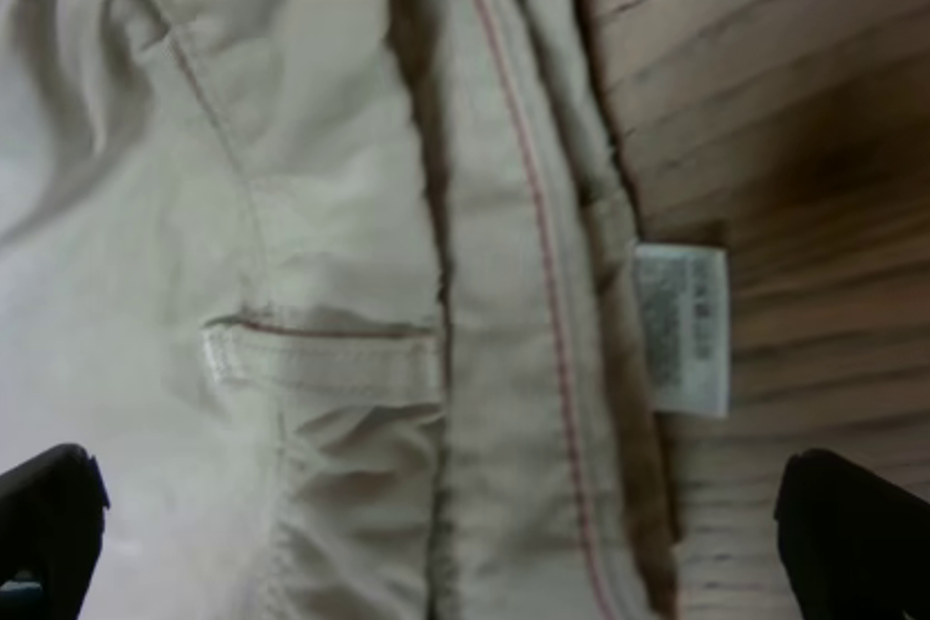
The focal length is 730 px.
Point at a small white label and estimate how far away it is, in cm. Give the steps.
Pixel: (681, 270)
Endpoints: (682, 246), (682, 411)
Size in the image = 411 - 246 = 165 px
True size ≈ 3.5 cm
Depth = focal length * true size / size in the image = 730 * 3.5 / 165 = 15.5 cm
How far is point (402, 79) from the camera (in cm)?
15.0
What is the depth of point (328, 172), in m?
0.159
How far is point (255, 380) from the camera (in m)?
0.174
